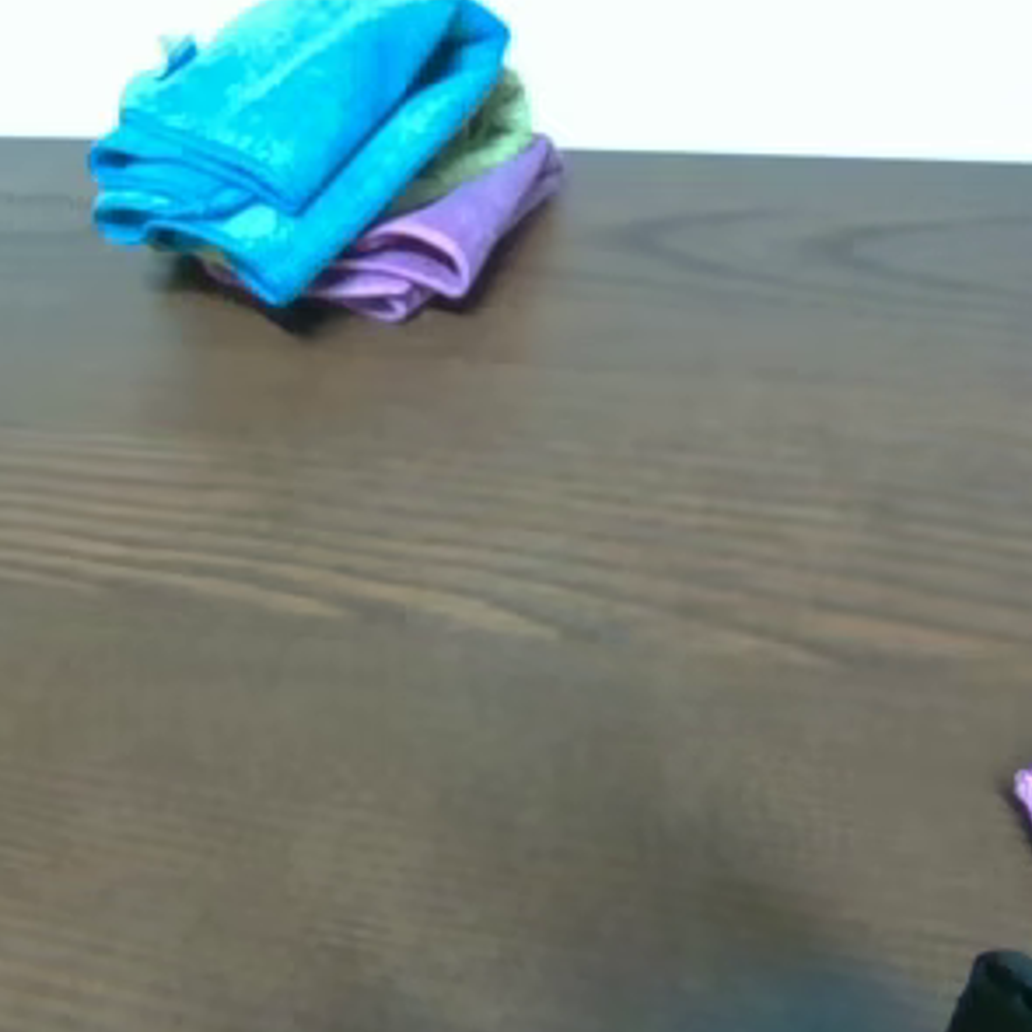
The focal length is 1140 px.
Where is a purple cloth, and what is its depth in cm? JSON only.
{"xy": [411, 264], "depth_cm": 44.2}
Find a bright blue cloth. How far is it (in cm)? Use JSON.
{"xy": [285, 127], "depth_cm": 40.0}
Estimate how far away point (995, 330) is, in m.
0.433
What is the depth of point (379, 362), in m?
0.439
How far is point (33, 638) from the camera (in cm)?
33.7
